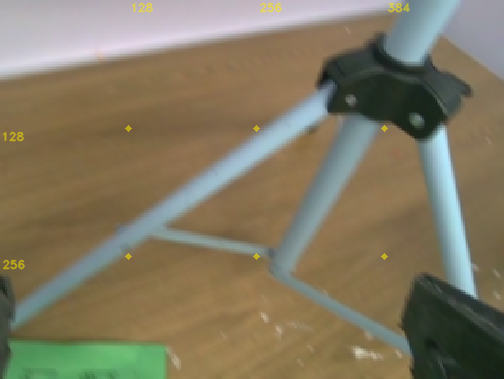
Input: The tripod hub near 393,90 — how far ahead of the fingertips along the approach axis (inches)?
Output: 4.4 inches
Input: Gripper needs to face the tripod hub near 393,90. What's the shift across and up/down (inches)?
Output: right 3.4 inches; up 0.7 inches
